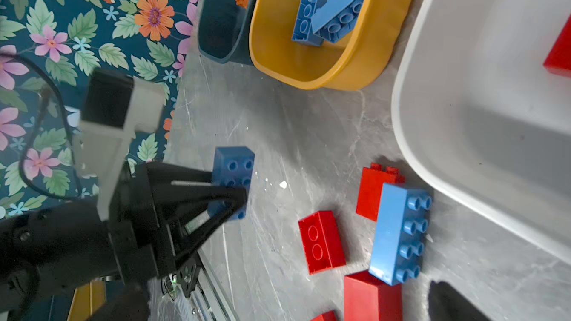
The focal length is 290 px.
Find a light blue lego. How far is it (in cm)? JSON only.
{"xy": [403, 204], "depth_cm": 20.0}
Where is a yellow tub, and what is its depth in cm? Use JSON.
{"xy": [343, 66], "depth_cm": 21.8}
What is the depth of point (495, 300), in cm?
17.7
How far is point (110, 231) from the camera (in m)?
0.20
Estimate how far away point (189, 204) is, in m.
0.23
